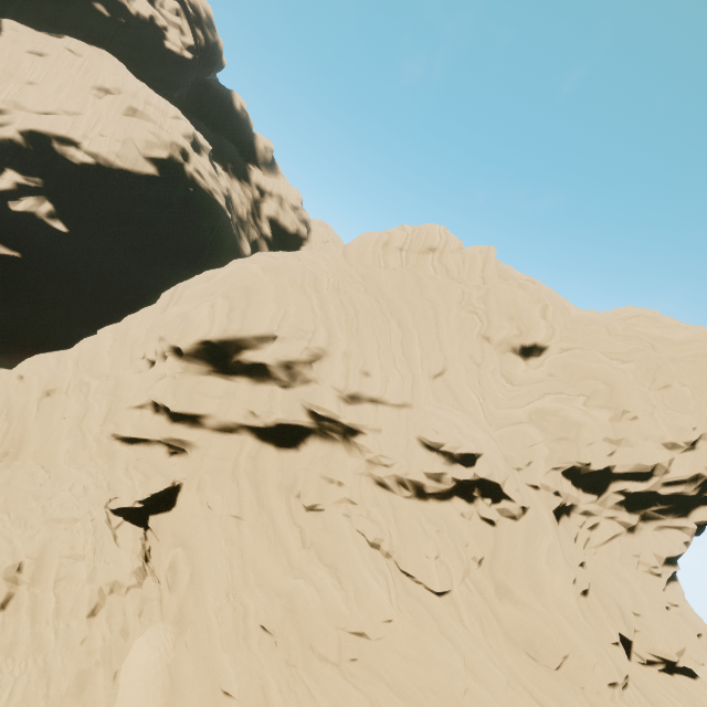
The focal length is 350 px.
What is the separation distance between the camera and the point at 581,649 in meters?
16.3

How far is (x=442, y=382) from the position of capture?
25094mm

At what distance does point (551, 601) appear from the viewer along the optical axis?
17.8 meters

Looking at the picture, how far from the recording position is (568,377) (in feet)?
77.1

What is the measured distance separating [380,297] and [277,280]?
8.15 m

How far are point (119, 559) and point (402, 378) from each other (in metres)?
17.5

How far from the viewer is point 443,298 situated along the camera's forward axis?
29203 mm

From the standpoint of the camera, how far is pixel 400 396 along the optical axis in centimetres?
2231

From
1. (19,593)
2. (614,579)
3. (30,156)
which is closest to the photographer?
(19,593)

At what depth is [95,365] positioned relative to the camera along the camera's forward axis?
28453 millimetres

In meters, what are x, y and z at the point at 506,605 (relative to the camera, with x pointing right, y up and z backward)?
(7.80, -12.86, -18.02)

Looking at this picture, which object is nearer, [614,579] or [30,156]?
[614,579]

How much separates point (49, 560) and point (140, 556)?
14.3 feet

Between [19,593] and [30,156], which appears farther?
[30,156]

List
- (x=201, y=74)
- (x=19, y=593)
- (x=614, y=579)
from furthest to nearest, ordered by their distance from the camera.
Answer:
(x=201, y=74) → (x=614, y=579) → (x=19, y=593)

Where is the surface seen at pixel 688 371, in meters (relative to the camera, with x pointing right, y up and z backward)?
(21.24, -1.15, -22.39)

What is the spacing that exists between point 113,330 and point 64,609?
23.4 m

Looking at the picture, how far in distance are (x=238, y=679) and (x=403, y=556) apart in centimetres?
892

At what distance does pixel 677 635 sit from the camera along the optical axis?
18.1 meters

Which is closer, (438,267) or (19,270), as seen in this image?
(438,267)

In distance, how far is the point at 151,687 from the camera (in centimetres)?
1340

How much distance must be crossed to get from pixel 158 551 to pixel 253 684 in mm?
8654

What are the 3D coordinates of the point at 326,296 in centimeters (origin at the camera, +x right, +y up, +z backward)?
(-182, 382, -2373)
